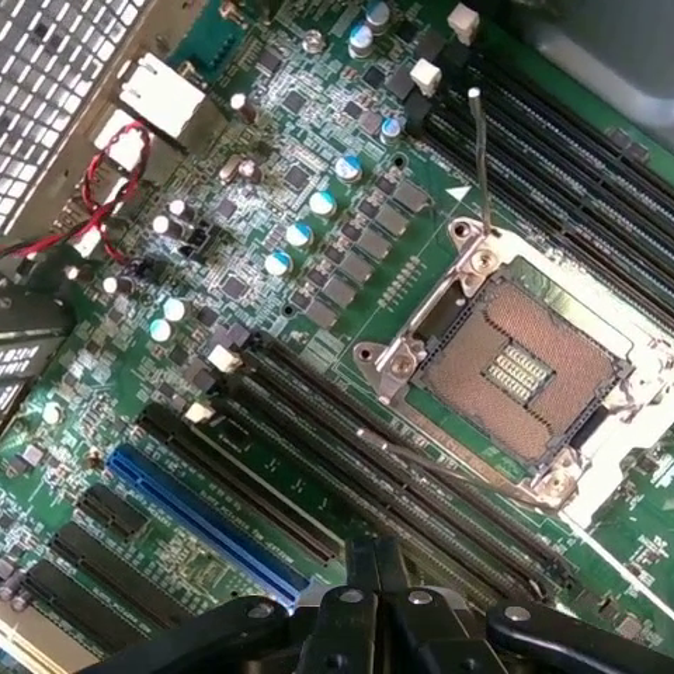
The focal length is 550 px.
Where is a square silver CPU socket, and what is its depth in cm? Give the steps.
Location: (518, 371)
Endpoints: (428, 294), (629, 451)
Apparent size = √((629 - 428)² + (451 - 294)²) = 255 px
Actual size ≈ 8.8 cm
Distance from the camera = focal length · actual size / apparent size = 550 · 8.8 / 255 = 19.0 cm
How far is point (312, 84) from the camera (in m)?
0.198
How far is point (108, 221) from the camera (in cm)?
19.4
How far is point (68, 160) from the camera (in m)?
0.178
